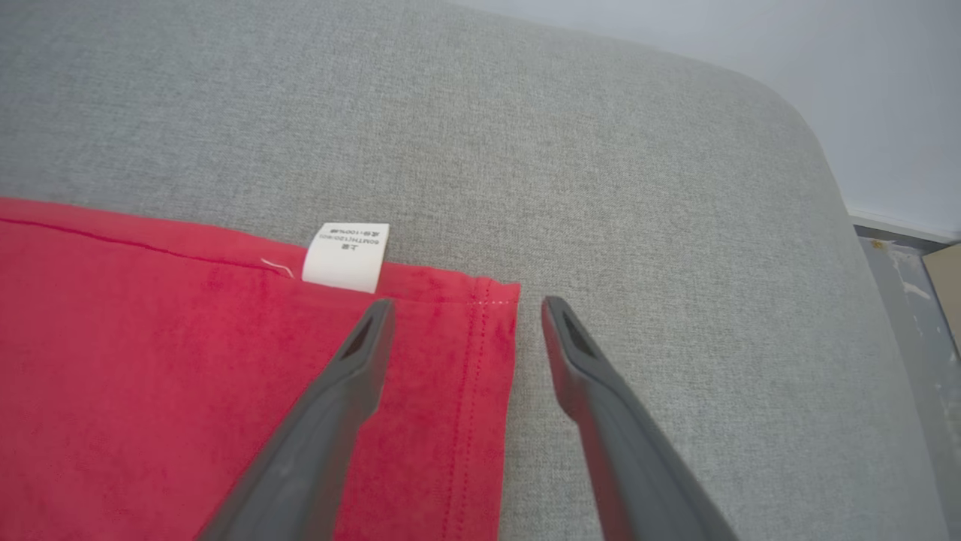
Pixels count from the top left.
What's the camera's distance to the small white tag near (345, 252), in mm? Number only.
140
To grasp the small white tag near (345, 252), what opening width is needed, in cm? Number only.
3
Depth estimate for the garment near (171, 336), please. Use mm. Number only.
130
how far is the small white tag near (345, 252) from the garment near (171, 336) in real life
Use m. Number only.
0.07
